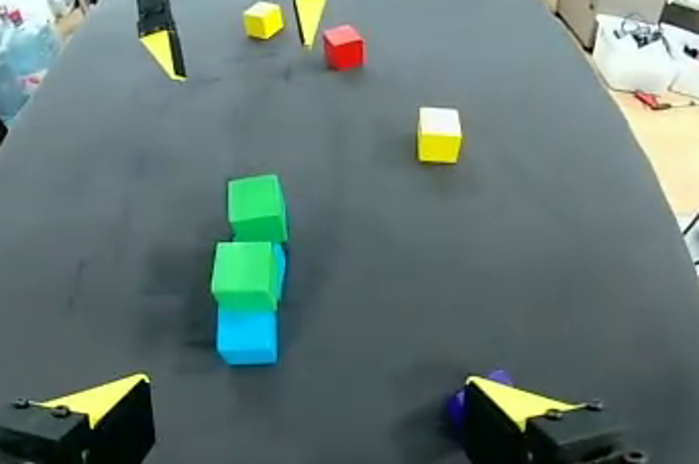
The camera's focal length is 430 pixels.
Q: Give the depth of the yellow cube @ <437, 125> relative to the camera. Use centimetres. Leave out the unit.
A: 30.4
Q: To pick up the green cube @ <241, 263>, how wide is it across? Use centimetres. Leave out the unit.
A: 3.4
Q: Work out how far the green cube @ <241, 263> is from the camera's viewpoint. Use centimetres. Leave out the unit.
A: 22.5
